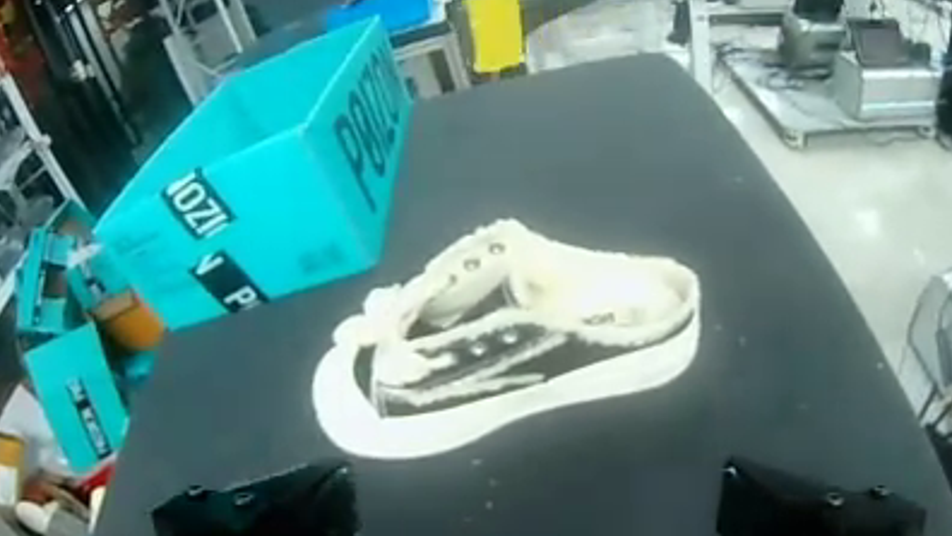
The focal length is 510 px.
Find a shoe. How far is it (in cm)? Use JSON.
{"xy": [522, 323], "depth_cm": 25.0}
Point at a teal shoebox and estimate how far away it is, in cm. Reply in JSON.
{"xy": [260, 203], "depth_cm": 39.0}
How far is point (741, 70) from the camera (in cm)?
204.6
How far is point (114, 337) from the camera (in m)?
1.208
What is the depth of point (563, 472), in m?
0.290
